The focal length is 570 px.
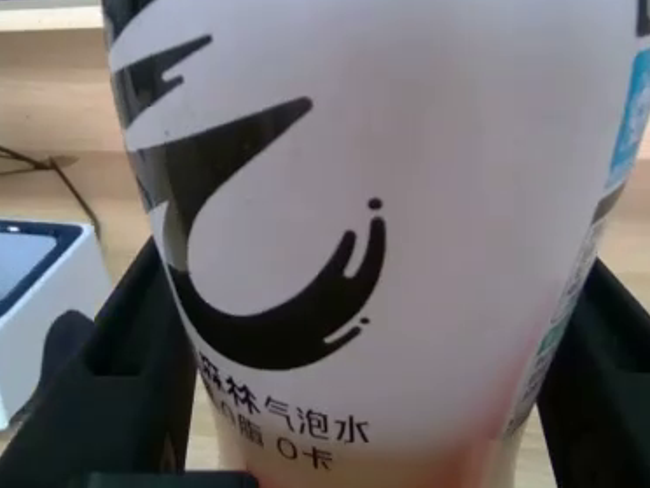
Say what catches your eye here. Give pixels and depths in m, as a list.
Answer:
- bottle (369, 174): 0.059 m

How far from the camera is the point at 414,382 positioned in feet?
0.24

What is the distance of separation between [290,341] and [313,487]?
0.088 ft

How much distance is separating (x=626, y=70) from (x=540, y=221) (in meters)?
0.02

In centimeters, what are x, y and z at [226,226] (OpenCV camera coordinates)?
(-1.1, -0.2, 6.7)

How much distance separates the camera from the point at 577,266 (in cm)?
7.3

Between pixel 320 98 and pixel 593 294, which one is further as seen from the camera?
pixel 593 294

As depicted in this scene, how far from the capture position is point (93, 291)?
1.164ft

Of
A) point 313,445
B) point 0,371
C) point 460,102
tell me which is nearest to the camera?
point 460,102

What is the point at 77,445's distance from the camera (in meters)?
0.07

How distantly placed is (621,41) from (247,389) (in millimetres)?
61

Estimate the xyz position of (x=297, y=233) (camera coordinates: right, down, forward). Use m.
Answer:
(-0.003, -0.001, 0.064)

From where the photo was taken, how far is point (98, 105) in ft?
2.16

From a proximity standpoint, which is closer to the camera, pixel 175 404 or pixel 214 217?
pixel 214 217

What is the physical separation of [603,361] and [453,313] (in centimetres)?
3.0

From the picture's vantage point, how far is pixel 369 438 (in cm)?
7.8

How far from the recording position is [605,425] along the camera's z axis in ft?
0.26

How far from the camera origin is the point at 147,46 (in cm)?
6.1
